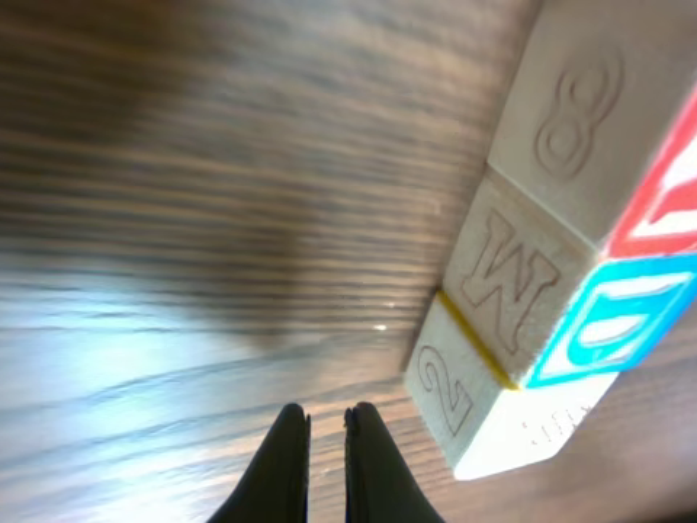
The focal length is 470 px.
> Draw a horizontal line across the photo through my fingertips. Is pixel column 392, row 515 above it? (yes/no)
no
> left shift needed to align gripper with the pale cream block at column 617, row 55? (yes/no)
no
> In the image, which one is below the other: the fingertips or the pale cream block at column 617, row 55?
the fingertips
